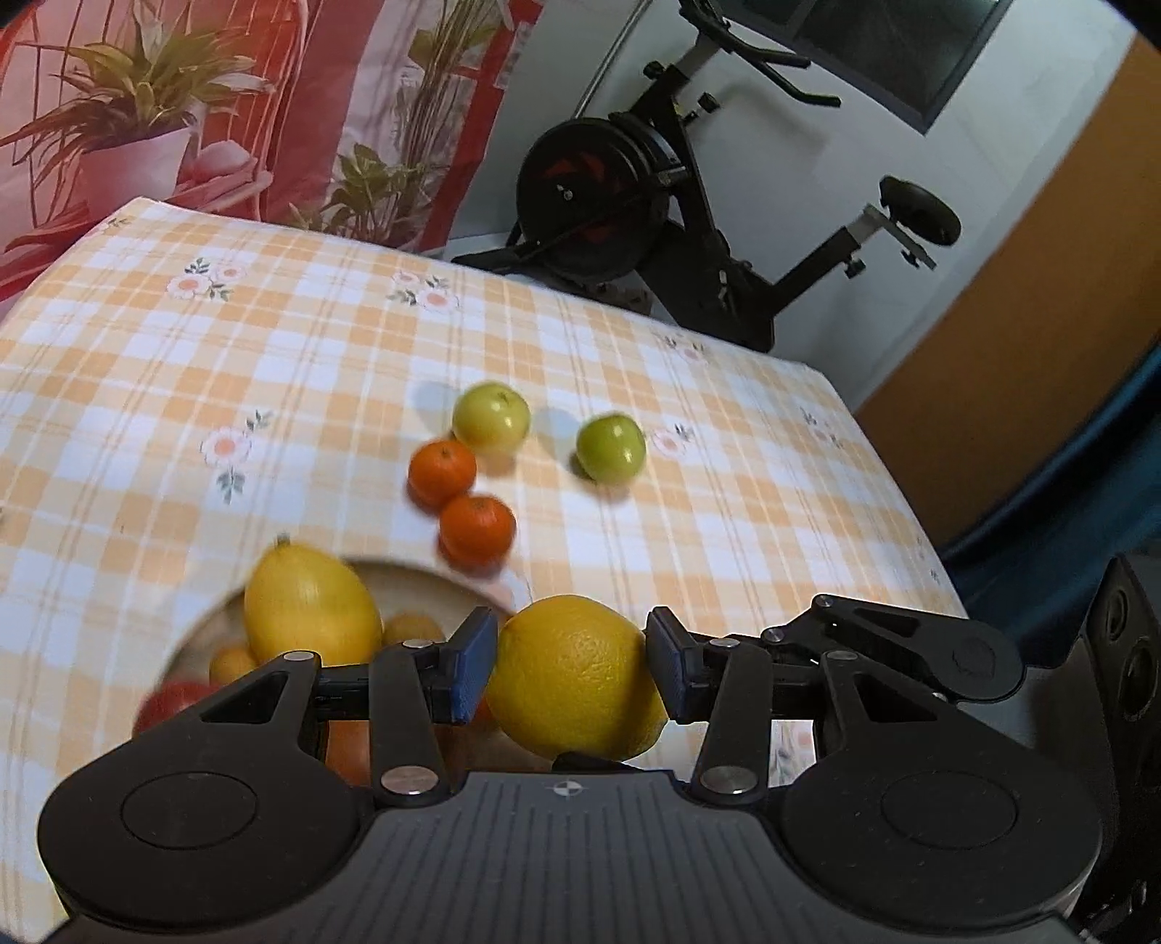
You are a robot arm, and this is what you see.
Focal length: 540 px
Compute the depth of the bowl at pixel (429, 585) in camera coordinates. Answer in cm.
approximately 24.3 cm

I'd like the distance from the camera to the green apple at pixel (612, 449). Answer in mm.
approximately 342 mm

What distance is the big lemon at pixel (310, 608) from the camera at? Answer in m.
approximately 0.179 m

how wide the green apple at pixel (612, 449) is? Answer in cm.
approximately 4.7 cm

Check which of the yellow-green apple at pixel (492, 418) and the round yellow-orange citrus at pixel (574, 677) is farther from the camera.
the yellow-green apple

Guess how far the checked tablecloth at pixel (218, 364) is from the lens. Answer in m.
approximately 0.295 m

